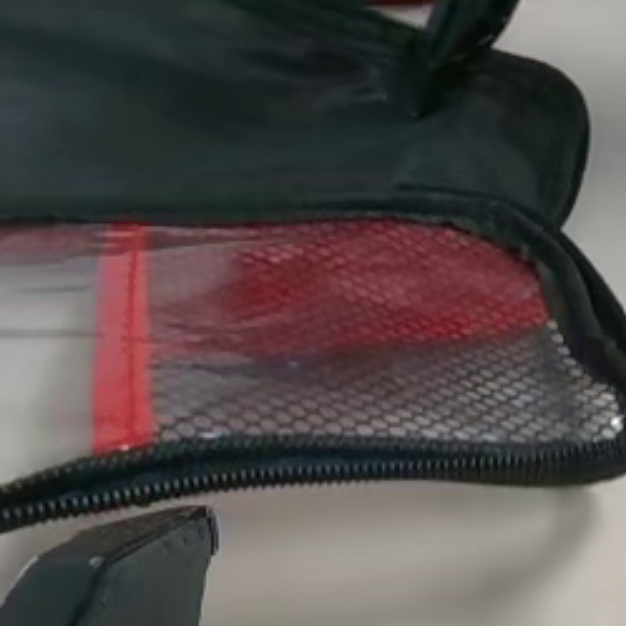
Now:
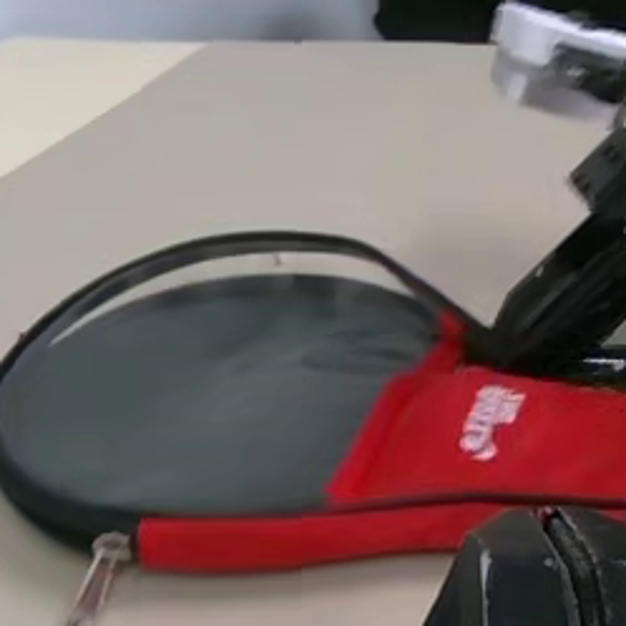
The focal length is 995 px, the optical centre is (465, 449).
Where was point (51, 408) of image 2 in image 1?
out of view
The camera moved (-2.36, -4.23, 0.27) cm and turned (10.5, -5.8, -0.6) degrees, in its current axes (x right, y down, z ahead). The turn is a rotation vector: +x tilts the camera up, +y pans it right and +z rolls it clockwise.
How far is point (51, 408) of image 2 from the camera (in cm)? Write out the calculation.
Same point in image 1: out of view, so can't triangulate
Estimated depth ≈ 36.6 cm
